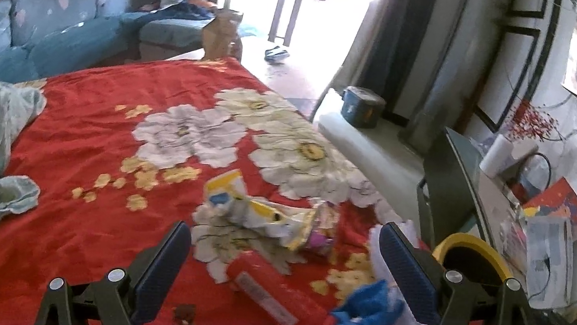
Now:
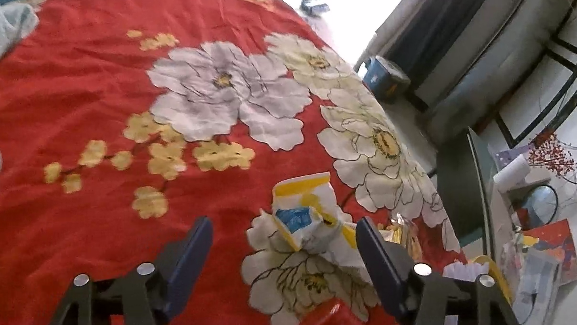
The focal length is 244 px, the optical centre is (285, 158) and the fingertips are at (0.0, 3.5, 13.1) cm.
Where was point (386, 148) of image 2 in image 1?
[310, 154]
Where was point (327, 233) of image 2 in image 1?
[241, 207]
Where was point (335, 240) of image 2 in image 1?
[248, 212]
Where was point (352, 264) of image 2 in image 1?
[259, 225]
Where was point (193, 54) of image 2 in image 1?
[162, 117]
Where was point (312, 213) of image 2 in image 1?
[228, 195]
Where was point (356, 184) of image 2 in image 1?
[280, 182]
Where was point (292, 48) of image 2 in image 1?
[236, 98]
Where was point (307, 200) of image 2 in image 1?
[225, 188]
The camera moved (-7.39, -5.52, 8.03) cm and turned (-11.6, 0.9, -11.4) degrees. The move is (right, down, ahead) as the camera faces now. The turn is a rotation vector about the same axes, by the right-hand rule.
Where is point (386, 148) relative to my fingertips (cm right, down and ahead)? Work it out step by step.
In image 1: (310, 154)
Lens distortion: too large to triangulate
Depth ~ 25.5 cm
Right of the camera ~ 11.2 cm
Down from the camera ~ -1.1 cm
From the fingertips = (right, down, depth) - fingertips = (11.2, -1.1, 25.5) - (0.0, 3.5, 13.1) = (11.2, -4.6, 12.4) cm
Is that point where the fingertips would close? no
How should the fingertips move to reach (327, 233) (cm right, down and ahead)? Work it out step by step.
In image 1: (241, 207)
Lens distortion: small
Corrected for the turn = (241, 207) rotated by (11.6, -0.9, 11.4) degrees = (234, 147)
Parallax in x = 234 - 327 = -93 px
Pixels from centre = 234 - 285 = -51 px
Depth = (focal length * move right - pixels from centre * move ahead) / parallax = (244 * (-7.39) - (-51) * 8.03) / (-93) = (-1803.16 - (-409.53)) / (-93) = -1393.63 / (-93) = 15.0 cm
Right of the camera ~ 2.7 cm
Down from the camera ~ 4.8 cm
From the fingertips = (right, down, depth) - fingertips = (2.7, 4.8, 15.0) - (0.0, 3.5, 13.1) = (2.7, 1.3, 1.9) cm
Is that point where the fingertips would close? maybe
